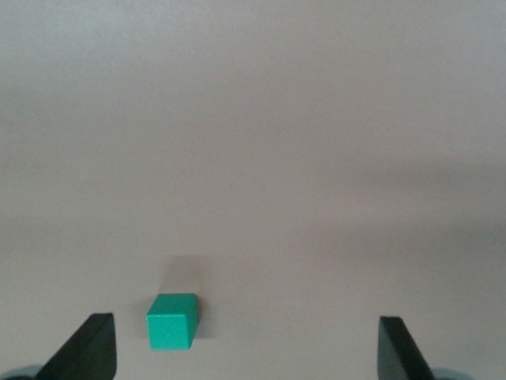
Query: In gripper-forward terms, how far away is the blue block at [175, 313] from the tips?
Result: ~350 mm
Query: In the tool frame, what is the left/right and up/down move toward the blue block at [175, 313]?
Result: 112 mm left, 159 mm down
